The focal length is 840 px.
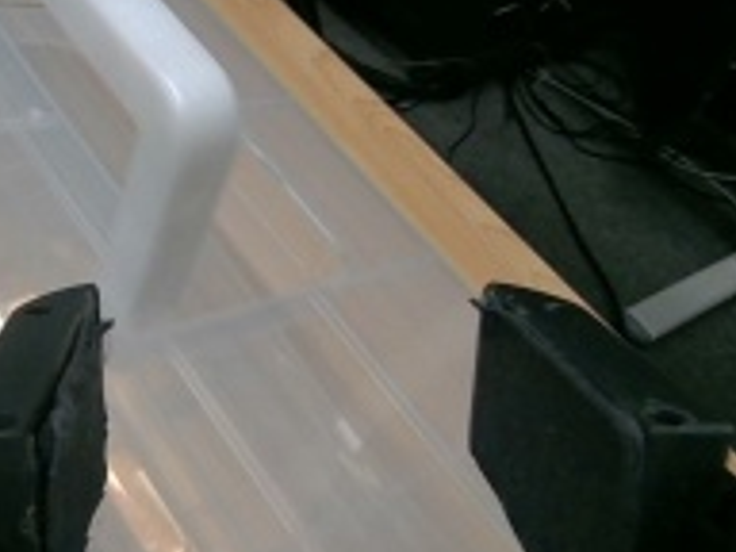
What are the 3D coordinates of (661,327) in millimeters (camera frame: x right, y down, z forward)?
(484, 88, 1516)

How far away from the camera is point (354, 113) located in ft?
1.81

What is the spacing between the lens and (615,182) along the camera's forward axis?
1.80 metres

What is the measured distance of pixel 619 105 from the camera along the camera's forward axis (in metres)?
1.99

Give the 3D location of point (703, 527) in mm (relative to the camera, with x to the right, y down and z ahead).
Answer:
(28, 21, 77)

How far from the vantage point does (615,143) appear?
189.1 cm

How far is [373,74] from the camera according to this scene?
5.464 feet

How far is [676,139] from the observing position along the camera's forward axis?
1911 mm

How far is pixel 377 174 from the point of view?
0.52 metres

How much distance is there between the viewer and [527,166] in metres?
1.74

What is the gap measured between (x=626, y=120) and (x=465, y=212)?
1.51 meters

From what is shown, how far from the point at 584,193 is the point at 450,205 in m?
1.28

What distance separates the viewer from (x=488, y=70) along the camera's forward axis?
1812 mm

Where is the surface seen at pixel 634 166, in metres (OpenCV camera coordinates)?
(0.542, -0.228, 1.865)
